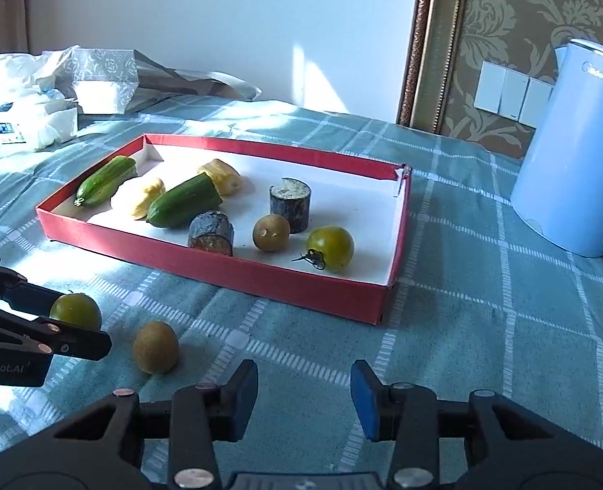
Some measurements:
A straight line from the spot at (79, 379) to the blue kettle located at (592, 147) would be 49.3 cm long.
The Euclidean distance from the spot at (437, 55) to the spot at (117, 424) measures 67.4 cm.
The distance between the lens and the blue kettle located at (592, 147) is 29.7 cm.
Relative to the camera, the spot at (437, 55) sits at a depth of 55.9 cm.
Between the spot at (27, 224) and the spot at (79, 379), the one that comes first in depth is the spot at (79, 379).
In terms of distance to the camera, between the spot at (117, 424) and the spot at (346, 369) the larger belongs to the spot at (346, 369).
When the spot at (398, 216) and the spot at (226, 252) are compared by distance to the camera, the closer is the spot at (226, 252).
